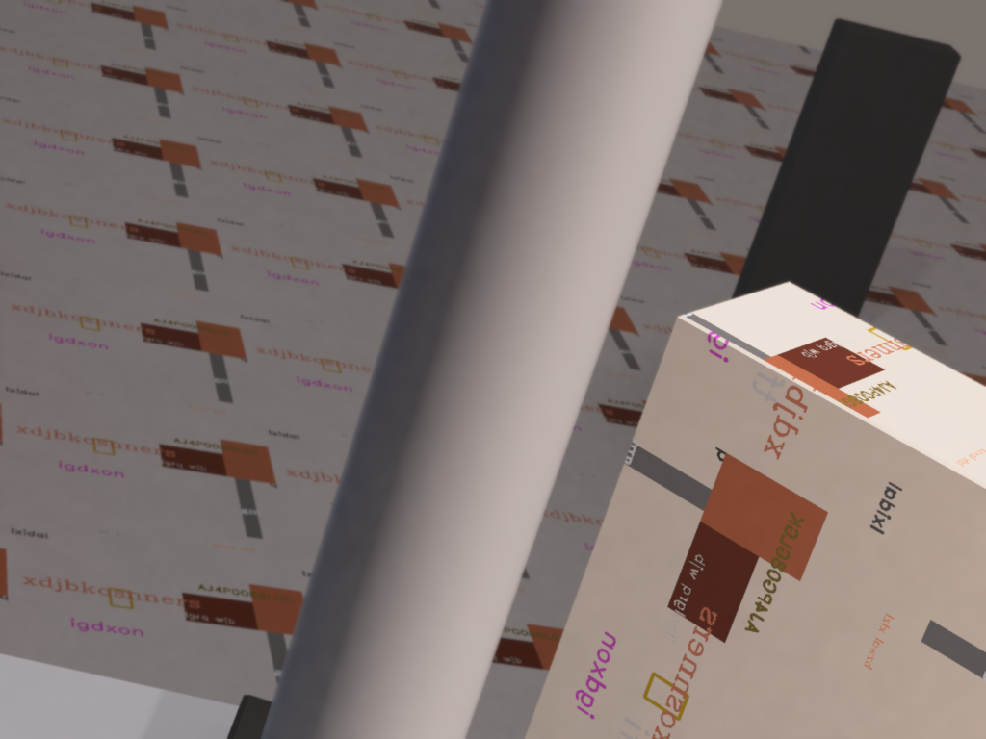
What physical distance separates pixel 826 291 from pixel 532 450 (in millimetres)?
3430

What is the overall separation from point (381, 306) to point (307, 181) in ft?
1.406

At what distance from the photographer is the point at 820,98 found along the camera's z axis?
3426 mm

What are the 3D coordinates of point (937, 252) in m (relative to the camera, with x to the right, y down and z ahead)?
(0.811, -0.214, 4.215)

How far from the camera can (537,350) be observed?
0.189 m

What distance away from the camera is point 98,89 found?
3.692 m

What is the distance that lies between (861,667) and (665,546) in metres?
0.063

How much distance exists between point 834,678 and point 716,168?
12.212 feet

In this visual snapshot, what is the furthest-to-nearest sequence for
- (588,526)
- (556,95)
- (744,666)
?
(588,526) → (744,666) → (556,95)

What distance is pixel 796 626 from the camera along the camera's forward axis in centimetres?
59.9

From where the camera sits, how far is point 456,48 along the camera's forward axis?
447.5 centimetres

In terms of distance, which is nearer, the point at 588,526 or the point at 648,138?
the point at 648,138

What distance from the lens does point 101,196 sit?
130.00 inches

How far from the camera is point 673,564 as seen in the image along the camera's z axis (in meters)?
0.618

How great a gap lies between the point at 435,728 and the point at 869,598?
39.4 cm

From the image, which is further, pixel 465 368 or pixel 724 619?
pixel 724 619

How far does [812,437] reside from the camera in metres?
0.586

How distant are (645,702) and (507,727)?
1.761 metres

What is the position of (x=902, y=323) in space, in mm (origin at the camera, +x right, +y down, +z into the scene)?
(677, -76, 3816)

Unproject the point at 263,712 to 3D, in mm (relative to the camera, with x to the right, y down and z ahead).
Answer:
(-68, 102, 689)

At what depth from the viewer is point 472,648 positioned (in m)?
0.203

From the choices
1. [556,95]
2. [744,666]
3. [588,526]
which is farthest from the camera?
[588,526]

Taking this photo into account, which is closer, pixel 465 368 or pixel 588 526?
pixel 465 368
